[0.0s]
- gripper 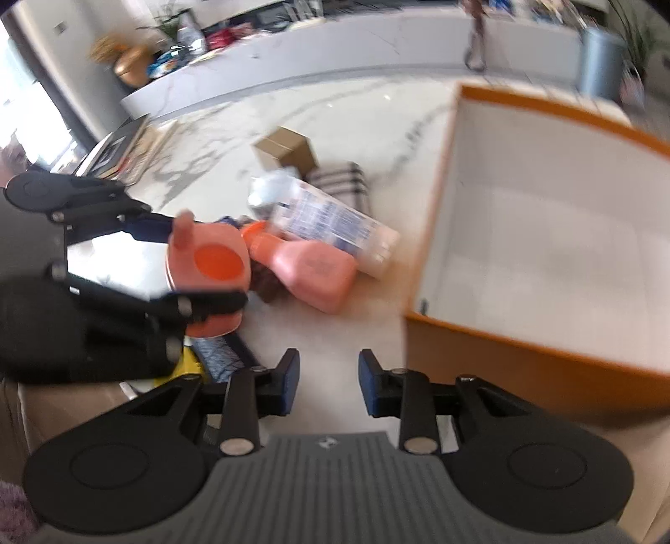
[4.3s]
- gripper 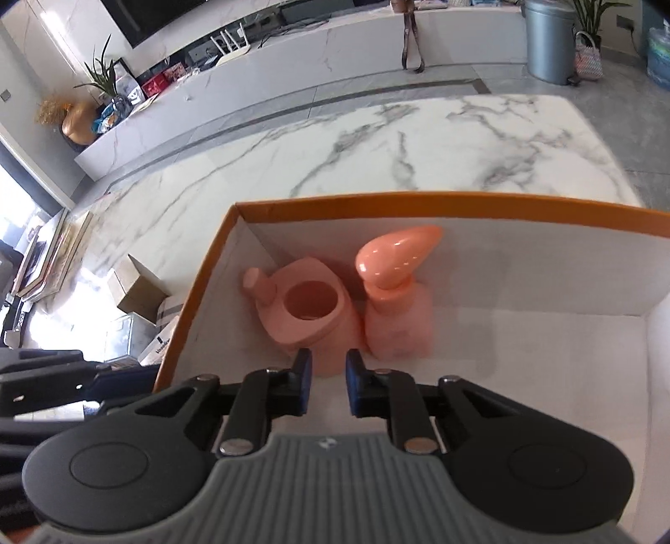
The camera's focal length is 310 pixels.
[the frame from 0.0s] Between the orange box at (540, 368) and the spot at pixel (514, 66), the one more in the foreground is the orange box at (540, 368).
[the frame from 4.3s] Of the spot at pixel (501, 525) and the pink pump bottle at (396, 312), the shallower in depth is the spot at pixel (501, 525).
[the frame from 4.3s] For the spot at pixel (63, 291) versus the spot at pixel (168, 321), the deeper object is the spot at pixel (63, 291).
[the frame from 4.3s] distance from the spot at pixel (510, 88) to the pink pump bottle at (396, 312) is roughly 1350 millimeters
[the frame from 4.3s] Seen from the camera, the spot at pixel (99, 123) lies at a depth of 1565 millimeters.
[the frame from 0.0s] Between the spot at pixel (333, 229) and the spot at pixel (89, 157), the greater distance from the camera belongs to the spot at pixel (89, 157).
